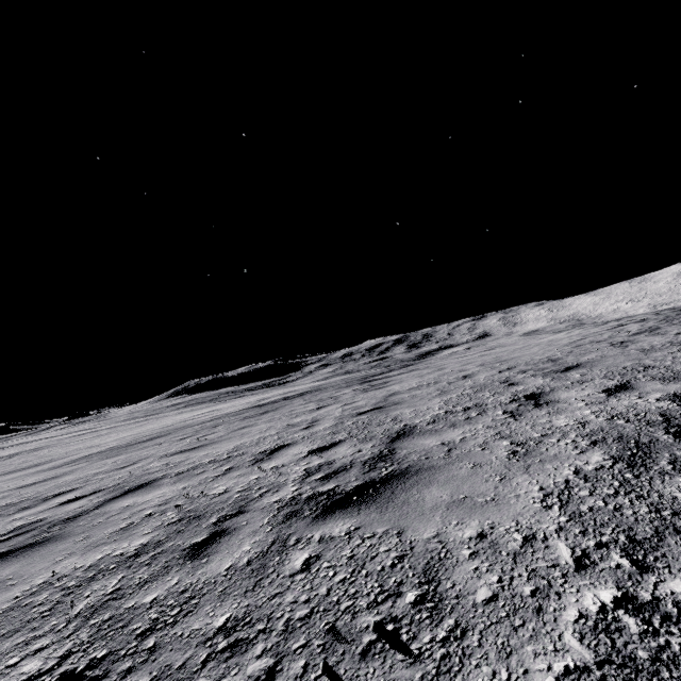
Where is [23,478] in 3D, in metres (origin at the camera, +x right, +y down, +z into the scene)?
(-9.04, 3.94, 9.73)

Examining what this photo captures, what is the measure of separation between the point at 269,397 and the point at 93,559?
18.8 meters

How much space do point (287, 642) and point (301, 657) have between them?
0.43 feet

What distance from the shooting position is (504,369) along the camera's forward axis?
28.8 ft

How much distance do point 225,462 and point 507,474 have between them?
14.4 feet

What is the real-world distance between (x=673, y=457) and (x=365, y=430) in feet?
12.2

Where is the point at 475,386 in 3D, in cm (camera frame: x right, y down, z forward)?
(285, 98, 721)

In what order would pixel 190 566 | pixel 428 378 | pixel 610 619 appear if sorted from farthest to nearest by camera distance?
pixel 428 378 > pixel 190 566 > pixel 610 619

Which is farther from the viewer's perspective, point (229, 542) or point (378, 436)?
point (378, 436)

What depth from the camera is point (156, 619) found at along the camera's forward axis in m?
2.09

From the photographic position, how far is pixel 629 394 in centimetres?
425

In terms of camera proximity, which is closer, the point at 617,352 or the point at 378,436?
the point at 378,436

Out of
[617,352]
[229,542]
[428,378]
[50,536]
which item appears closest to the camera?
[229,542]

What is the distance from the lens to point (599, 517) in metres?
2.07

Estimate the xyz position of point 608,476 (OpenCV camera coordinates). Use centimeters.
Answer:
(196, 99, 249)

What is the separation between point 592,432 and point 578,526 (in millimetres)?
1655

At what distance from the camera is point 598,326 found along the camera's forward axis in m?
18.6

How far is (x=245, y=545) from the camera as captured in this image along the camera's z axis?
107 inches

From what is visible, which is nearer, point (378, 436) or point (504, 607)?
point (504, 607)

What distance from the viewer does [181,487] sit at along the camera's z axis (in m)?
4.71

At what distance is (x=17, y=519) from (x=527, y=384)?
27.8 feet

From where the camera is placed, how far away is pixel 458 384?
8062 mm

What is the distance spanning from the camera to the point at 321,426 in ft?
22.2
